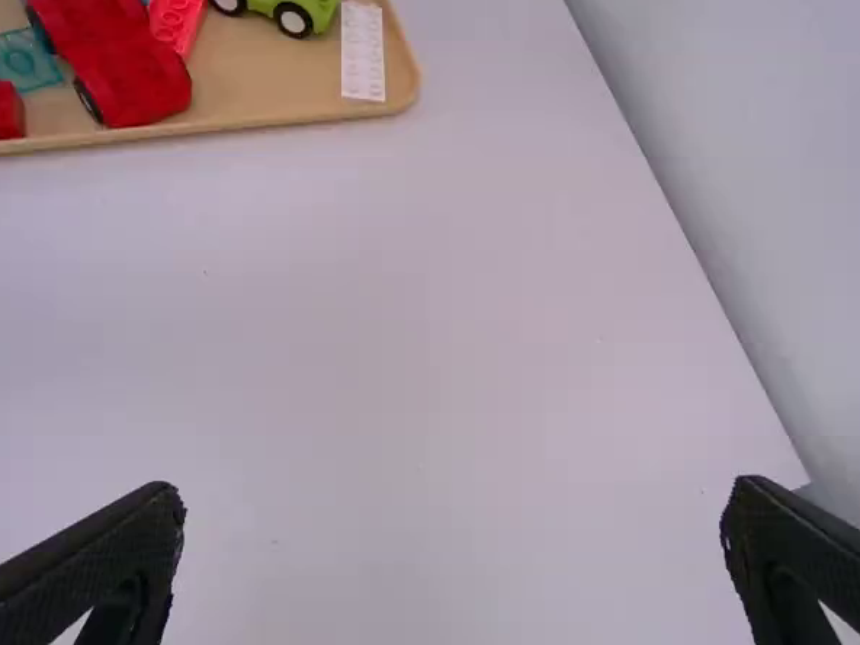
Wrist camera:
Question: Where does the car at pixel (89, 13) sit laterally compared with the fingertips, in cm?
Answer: left: 22.3

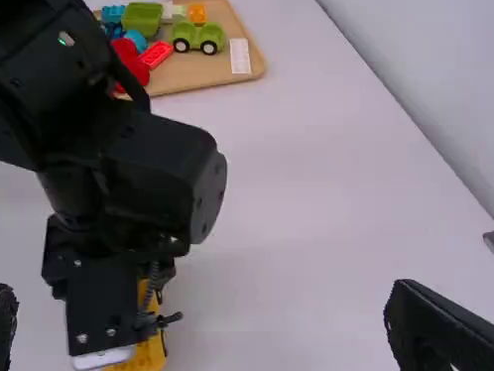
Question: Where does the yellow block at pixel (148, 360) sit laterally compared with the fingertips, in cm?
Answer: left: 4.8

